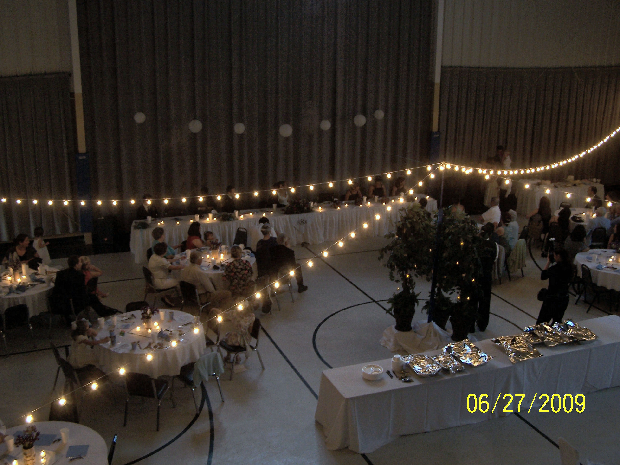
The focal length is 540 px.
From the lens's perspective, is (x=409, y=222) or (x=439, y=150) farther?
(x=439, y=150)

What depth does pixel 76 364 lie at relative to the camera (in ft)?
18.2

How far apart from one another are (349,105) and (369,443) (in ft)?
30.4

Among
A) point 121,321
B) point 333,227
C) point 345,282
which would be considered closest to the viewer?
point 121,321

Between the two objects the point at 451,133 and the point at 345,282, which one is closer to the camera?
the point at 345,282

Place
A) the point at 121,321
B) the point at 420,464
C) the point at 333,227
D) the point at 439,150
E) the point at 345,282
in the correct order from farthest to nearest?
1. the point at 439,150
2. the point at 333,227
3. the point at 345,282
4. the point at 121,321
5. the point at 420,464

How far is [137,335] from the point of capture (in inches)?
224

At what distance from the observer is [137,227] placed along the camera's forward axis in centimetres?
925

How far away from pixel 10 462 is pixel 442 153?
39.0 feet

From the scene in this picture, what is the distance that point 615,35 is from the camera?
570 inches

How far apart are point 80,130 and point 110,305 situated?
13.8ft

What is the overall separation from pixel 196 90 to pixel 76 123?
2425 mm

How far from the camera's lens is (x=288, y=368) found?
6.18 meters

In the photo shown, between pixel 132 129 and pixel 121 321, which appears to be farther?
pixel 132 129

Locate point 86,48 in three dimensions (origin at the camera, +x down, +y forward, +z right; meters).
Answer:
(-3.48, 10.30, -4.24)

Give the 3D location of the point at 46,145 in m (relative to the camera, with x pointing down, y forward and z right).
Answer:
(-1.66, 10.41, -5.04)

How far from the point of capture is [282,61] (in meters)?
11.9

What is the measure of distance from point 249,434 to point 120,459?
1.13m

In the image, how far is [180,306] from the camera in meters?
7.54

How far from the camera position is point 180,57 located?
11.0 meters

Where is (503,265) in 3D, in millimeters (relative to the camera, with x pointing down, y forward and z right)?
(518, 8586, 3054)

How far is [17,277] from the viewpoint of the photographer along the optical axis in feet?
23.6

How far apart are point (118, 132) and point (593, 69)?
1217 centimetres
